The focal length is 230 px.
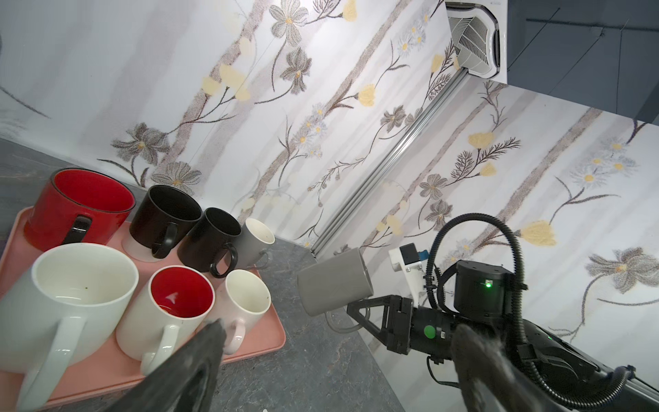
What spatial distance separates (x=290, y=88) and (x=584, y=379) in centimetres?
74.4

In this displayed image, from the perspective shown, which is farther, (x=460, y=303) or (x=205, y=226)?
(x=205, y=226)

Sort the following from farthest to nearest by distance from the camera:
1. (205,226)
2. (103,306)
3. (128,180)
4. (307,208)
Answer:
(307,208) > (128,180) > (205,226) > (103,306)

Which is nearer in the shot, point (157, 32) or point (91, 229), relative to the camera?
point (91, 229)

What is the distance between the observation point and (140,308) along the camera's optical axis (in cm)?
27.2

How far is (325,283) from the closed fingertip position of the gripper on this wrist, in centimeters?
26.9

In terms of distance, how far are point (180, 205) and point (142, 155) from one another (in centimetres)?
22.1

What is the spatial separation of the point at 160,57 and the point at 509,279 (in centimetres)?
70.9

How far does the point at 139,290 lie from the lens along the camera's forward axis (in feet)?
1.152

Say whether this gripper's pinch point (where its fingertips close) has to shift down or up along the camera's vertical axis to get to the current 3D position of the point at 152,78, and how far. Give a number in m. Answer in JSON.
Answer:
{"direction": "up", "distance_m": 0.296}

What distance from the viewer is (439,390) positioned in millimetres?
651

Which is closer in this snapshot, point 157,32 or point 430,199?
point 157,32

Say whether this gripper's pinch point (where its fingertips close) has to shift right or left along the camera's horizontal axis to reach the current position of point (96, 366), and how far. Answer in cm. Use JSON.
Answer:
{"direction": "left", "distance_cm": 26.8}

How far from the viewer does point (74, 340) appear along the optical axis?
20.3 cm

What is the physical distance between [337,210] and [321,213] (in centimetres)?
8.1

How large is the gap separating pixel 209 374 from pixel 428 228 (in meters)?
0.822

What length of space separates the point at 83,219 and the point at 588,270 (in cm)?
99.3

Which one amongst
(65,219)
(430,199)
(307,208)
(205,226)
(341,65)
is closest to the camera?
(65,219)

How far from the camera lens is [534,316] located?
1.963ft

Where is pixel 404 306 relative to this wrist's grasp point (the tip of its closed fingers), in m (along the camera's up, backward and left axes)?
(-0.085, -0.231, -0.096)

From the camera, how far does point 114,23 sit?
415 millimetres

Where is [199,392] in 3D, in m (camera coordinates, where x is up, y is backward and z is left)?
(-0.062, -0.081, 0.049)

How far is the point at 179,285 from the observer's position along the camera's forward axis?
34.0 centimetres

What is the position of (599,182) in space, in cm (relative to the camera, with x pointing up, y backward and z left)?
(5.4, -61.3, -70.0)

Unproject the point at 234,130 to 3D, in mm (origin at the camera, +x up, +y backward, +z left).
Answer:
(185, -623, 279)

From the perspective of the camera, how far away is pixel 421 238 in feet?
2.692

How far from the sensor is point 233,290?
38.4 centimetres
